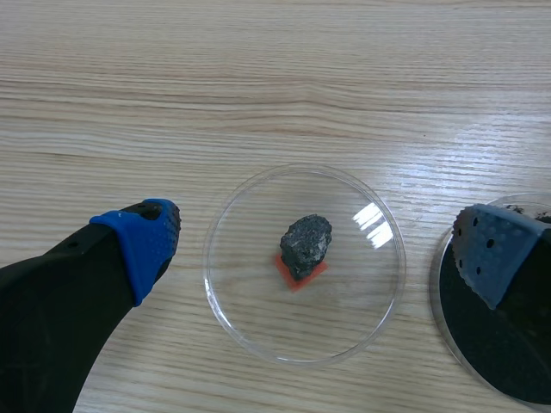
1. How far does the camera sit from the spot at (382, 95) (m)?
0.185 m
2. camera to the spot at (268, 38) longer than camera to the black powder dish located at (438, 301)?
Yep
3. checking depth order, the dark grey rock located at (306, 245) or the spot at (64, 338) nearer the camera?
The spot at (64, 338)
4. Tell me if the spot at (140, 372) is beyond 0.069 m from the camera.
Yep
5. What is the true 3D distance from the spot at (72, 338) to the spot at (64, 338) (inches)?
0.1 in
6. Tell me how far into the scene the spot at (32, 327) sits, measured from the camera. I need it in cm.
6.1 cm
